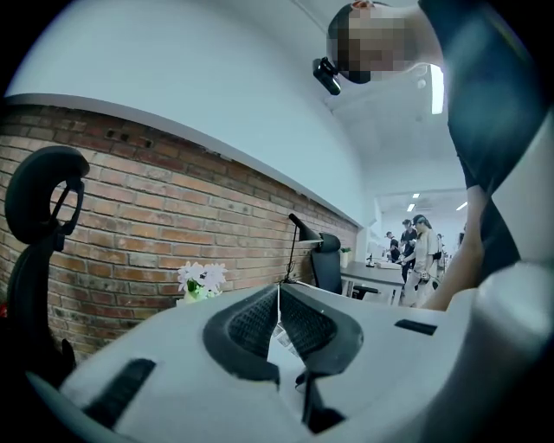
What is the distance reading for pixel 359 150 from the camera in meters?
2.372

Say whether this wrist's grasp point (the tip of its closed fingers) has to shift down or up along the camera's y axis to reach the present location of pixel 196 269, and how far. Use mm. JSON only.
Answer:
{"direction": "down", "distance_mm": 114}

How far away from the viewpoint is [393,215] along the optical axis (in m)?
4.051

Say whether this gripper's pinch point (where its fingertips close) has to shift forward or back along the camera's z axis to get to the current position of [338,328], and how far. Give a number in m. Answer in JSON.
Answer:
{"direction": "back", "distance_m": 0.060}

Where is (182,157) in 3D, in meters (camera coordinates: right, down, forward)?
(-0.422, -0.279, 0.476)

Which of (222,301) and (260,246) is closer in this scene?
(222,301)

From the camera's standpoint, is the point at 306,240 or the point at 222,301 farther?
the point at 306,240

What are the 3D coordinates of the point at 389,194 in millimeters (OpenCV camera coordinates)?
(2289, -527, 2146)

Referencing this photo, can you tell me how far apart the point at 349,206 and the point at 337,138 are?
905mm

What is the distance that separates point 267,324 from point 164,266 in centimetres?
56.8

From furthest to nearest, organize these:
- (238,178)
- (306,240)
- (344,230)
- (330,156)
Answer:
(344,230) → (330,156) → (306,240) → (238,178)

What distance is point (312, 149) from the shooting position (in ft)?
3.164

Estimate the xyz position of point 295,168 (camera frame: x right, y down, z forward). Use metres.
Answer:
(0.122, -0.334, 0.800)

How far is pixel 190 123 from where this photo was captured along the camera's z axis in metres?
0.376

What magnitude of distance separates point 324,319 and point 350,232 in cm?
238.0

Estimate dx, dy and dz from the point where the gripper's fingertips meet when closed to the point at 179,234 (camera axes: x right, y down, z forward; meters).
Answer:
(-0.414, 0.005, 0.363)

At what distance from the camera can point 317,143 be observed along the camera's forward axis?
1.037 m

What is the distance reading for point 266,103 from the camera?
634mm

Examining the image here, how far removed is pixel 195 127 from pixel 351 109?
2281 mm

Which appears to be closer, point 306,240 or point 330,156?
point 306,240

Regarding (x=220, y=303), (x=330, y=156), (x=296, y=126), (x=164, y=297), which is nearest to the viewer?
(x=220, y=303)

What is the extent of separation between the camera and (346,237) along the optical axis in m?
1.943

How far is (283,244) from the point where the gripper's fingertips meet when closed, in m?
0.807

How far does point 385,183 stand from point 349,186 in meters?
1.394

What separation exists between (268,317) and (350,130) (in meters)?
2.855

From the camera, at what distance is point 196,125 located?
0.393m

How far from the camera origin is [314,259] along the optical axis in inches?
40.12
